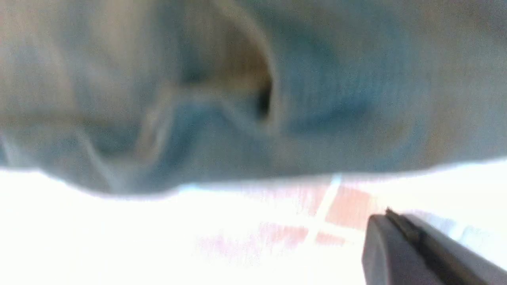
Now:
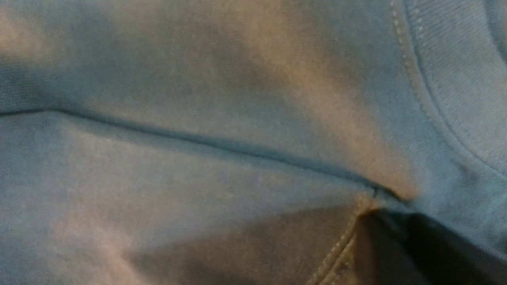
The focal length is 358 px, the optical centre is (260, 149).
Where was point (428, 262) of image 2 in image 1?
on the gripper
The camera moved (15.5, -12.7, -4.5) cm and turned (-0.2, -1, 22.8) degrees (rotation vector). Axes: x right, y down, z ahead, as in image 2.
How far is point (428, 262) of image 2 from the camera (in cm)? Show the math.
Match in image 1: it moves with the camera, so can't triangulate
Depth ≈ 9.7 cm
